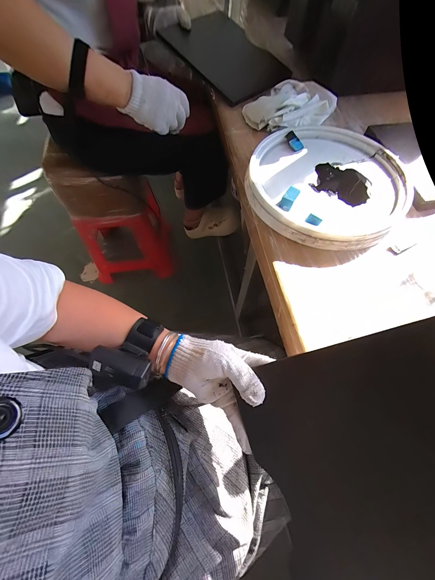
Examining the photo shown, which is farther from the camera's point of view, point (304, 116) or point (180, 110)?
point (304, 116)

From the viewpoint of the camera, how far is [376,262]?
407mm

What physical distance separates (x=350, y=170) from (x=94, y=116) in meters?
0.572

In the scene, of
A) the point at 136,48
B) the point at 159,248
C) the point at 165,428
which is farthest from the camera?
the point at 159,248

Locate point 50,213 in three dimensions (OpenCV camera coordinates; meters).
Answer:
(-0.948, -0.434, 1.374)

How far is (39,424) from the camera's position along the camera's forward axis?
0.502 feet

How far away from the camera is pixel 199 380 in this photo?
30.0 cm

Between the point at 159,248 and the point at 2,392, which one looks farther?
the point at 159,248

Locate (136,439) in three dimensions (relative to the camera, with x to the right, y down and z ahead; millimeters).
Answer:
(-93, 173, 279)

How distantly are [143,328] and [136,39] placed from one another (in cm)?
62.5

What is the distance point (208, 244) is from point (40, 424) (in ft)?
3.759

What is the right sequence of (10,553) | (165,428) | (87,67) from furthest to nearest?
1. (87,67)
2. (165,428)
3. (10,553)

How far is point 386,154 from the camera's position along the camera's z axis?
1.584 feet

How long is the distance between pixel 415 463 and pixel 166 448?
1.567 ft

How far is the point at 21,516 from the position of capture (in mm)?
132

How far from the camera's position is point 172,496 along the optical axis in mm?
275

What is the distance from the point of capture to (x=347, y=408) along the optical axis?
1.808ft

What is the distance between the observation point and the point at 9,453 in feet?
0.444

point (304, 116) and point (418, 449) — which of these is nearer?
point (418, 449)

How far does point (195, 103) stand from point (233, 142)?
0.217m

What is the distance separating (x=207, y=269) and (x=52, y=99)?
3.076 feet

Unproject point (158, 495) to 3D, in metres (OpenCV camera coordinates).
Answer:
(-0.066, 0.229, 0.269)

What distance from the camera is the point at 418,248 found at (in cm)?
41.9
